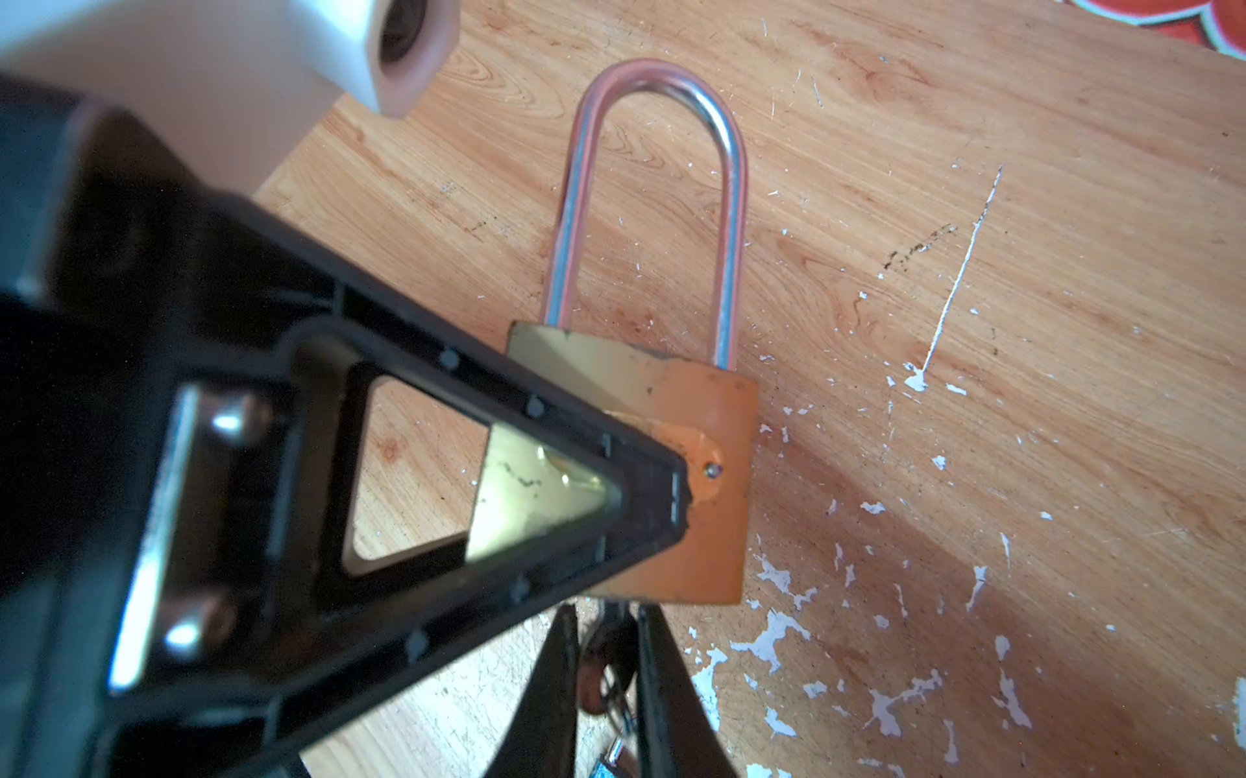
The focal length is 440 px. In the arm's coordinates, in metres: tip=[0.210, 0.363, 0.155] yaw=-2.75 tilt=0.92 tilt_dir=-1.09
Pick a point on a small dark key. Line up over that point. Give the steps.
Small dark key: pixel (596, 676)
Spot straight below the gripper: (603, 624)
Gap right in the image ≈ 0.000 m
Gap up in the image ≈ -0.008 m
Image right, in the arm's axes = (cos(yaw), sin(yaw)) = (cos(-2.75), sin(-2.75)) = (-0.924, -0.382)
Image up, in the arm's axes = (-sin(yaw), cos(yaw)) = (0.382, -0.924)
Move = gap right * image right + gap up * image up = 0.000 * (-0.924, -0.382) + (-0.008) * (0.382, -0.924) = (-0.003, 0.007) m
New position = tip + move = (0.210, 0.363) + (-0.003, 0.007) = (0.207, 0.370) m
Length of the move = sqrt((-0.003)^2 + 0.007^2) = 0.008 m
Already lined up (within 0.02 m)? 0.008 < 0.02, so yes
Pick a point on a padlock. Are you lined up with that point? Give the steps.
Padlock: pixel (701, 472)
Spot straight below the gripper: (603, 624)
Gap right in the image ≈ 0.023 m
Gap up in the image ≈ 0.026 m
Image right, in the arm's axes = (cos(yaw), sin(yaw)) = (cos(-2.75), sin(-2.75)) = (-0.924, -0.382)
Image up, in the arm's axes = (-sin(yaw), cos(yaw)) = (0.382, -0.924)
Move = gap right * image right + gap up * image up = 0.023 * (-0.924, -0.382) + 0.026 * (0.382, -0.924) = (-0.011, -0.033) m
New position = tip + move = (0.210, 0.363) + (-0.011, -0.033) = (0.199, 0.330) m
Length of the move = sqrt((-0.011)^2 + (-0.033)^2) = 0.035 m
Lined up (within 0.02 m)? 0.035 >= 0.02, so no
